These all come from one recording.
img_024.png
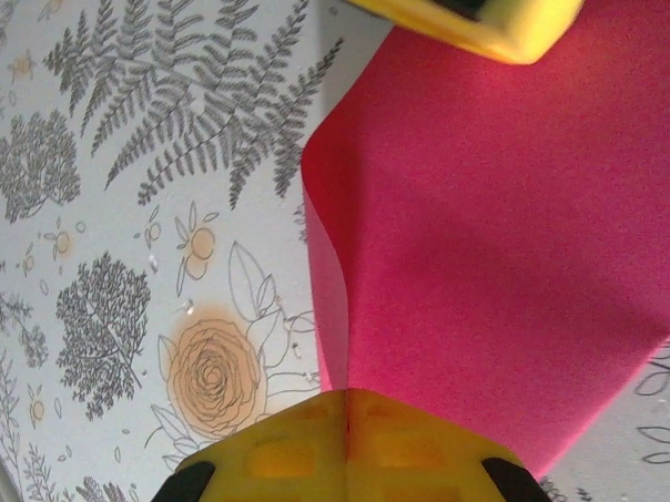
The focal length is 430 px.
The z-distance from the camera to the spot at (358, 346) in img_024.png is 0.12m.
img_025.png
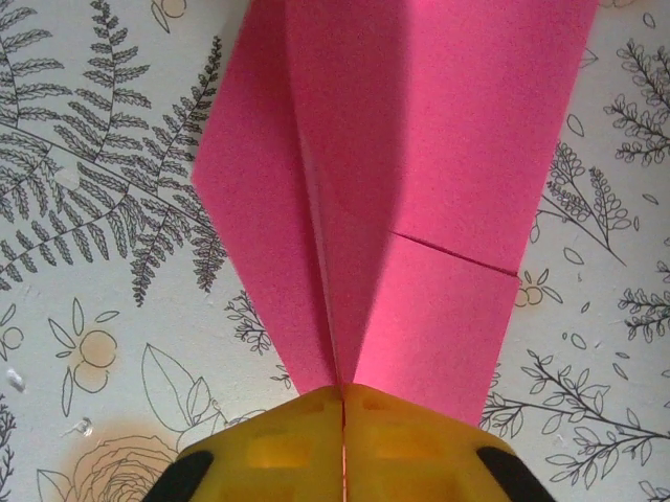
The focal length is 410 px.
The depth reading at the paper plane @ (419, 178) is 0.11m.
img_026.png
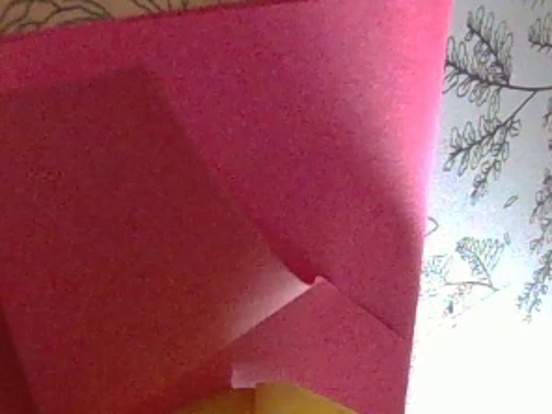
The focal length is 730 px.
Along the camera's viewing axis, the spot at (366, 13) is 0.08m out.
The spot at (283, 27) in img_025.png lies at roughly 0.11m from the camera.
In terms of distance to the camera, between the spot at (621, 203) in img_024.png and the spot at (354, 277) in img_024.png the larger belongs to the spot at (354, 277) in img_024.png.
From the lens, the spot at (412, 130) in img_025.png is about 0.11m away.
